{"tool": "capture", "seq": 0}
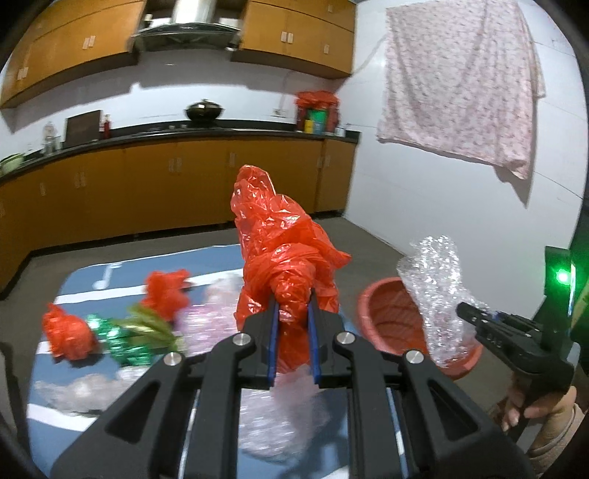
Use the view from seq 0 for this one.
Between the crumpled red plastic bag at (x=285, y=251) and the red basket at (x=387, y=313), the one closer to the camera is the crumpled red plastic bag.
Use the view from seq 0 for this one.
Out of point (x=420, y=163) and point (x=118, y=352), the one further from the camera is point (x=420, y=163).
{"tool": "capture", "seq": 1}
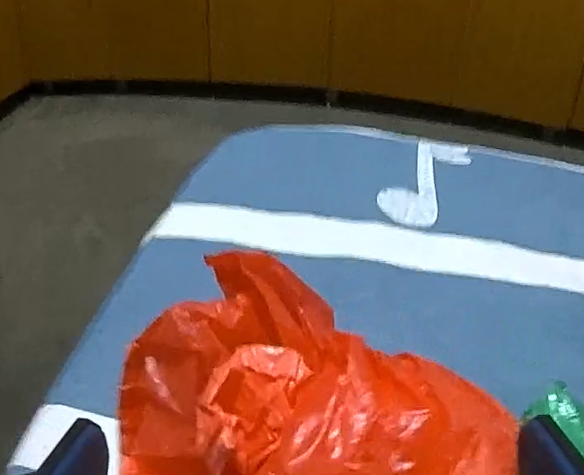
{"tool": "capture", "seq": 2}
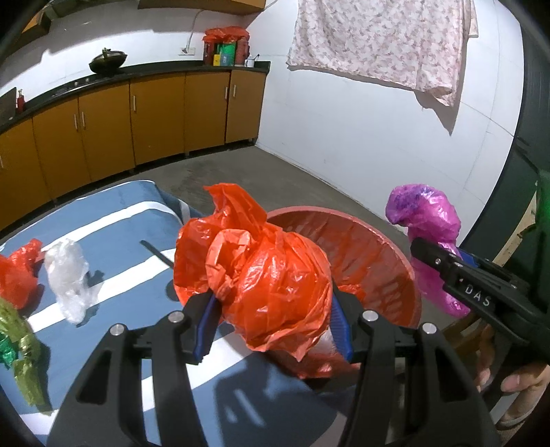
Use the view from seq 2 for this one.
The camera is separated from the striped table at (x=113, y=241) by 0.231m.
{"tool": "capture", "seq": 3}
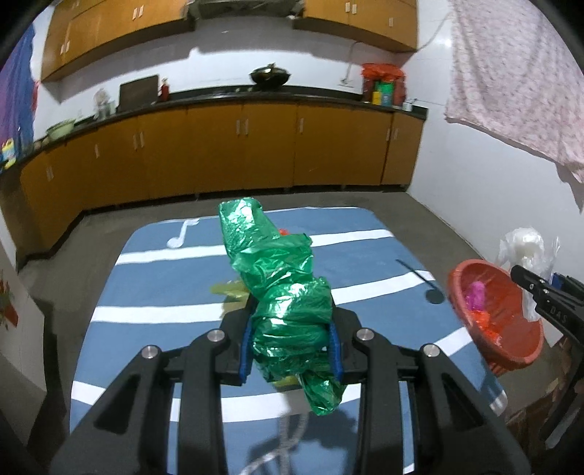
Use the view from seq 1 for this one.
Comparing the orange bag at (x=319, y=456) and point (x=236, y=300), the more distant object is point (x=236, y=300).
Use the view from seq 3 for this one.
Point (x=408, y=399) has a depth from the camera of 0.164m.
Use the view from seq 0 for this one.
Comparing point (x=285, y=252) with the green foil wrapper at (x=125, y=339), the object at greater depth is the green foil wrapper at (x=125, y=339).
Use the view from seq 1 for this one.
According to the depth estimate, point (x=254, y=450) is 0.101m from the camera.
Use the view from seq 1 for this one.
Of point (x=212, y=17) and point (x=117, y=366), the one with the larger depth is point (x=212, y=17).
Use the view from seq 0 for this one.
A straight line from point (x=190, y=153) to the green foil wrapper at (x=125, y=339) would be 1.420m long.
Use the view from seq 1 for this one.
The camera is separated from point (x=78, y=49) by 1.563m.
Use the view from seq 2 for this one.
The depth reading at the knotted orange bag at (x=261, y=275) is 0.089m.
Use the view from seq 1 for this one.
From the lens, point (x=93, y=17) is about 1.479m away.
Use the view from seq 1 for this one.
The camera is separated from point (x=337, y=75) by 1.469m.
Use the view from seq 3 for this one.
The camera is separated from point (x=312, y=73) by 1.643m.
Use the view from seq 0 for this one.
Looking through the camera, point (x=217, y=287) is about 0.322m away.
